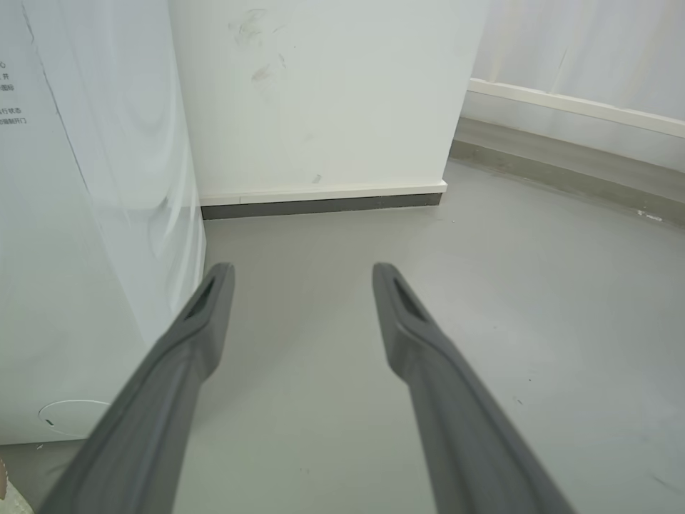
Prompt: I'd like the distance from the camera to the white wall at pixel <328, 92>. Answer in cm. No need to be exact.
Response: 82 cm

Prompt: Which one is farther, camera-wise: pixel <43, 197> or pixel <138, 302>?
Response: pixel <138, 302>

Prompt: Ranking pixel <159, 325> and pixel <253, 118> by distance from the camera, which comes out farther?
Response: pixel <253, 118>

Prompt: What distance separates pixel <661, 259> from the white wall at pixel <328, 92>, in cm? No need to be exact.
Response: 99 cm

